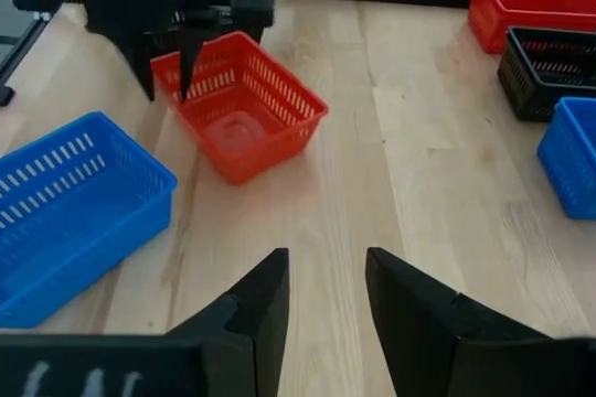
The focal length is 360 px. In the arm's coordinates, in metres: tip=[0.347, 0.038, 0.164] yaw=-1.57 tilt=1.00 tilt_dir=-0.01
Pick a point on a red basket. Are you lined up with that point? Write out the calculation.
Red basket: at (242, 105)
Where the gripper would land if it went straight down: (304, 373)
Gap right in the image ≈ -0.066 m
Gap up in the image ≈ 0.267 m
Image right, in the arm's axes = (cos(yaw), sin(yaw)) = (cos(-1.57), sin(-1.57)) = (0.001, -1.000)
Image up, in the arm's axes = (-sin(yaw), cos(yaw)) = (1.000, 0.001)
Move = gap right × image right + gap up × image up = -0.066 × (0.001, -1.000) + 0.267 × (1.000, 0.001) = (0.267, 0.066) m
Goal = tip + move = (0.347, 0.038) + (0.267, 0.066) = (0.614, 0.104) m
Length of the move = √(0.267² + 0.066²) = 0.275 m
Lined up (within 0.02 m)? 0.275 ≥ 0.02, so no
